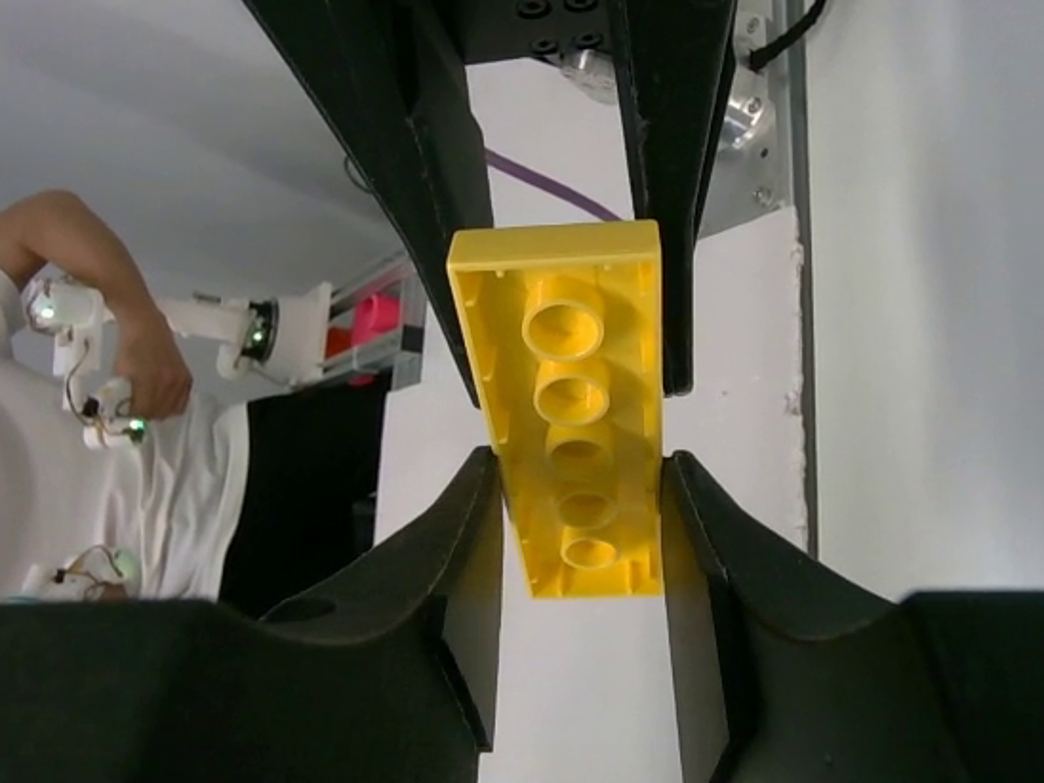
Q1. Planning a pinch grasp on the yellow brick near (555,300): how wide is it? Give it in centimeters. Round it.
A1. Somewhere near 3 cm.

